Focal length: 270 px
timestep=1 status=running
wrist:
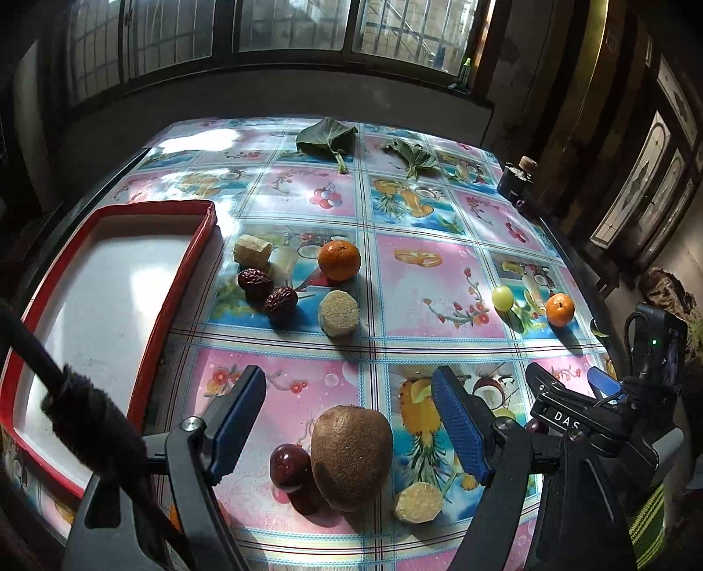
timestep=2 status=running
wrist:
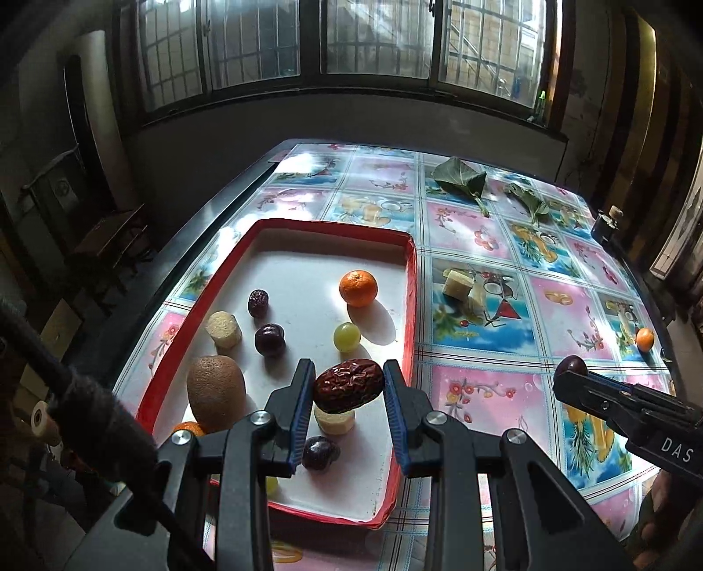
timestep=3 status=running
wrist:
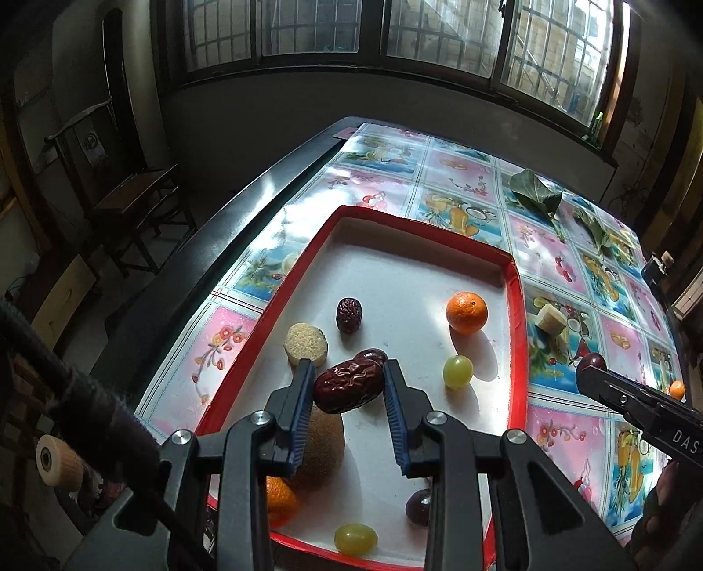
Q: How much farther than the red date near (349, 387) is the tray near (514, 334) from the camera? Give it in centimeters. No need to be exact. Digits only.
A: 10
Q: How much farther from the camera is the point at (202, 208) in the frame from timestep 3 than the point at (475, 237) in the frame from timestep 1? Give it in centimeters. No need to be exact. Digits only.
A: 121
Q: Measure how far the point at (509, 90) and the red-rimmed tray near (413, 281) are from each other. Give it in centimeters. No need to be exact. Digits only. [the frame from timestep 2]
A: 157
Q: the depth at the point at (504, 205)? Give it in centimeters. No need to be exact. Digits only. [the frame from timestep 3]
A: 38
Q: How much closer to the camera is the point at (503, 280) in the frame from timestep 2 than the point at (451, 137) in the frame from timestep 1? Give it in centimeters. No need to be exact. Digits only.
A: 86
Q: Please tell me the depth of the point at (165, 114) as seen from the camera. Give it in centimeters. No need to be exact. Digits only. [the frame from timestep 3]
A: 115
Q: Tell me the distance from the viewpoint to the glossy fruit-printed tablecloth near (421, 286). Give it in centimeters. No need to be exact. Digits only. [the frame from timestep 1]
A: 25
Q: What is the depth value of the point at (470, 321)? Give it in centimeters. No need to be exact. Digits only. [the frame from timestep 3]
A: 20
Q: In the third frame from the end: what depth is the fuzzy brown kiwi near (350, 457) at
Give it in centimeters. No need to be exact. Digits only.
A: 12
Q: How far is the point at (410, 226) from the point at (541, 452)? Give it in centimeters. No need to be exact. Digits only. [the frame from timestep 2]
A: 35
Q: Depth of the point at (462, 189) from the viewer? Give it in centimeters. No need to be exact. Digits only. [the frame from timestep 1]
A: 41
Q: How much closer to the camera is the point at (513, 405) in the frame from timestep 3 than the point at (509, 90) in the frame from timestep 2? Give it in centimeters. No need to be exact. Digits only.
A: 80
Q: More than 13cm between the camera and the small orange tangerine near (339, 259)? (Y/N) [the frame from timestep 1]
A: Y
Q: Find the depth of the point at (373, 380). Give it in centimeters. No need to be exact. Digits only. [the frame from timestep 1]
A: 19
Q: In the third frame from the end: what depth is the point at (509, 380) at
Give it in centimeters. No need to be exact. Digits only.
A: 20
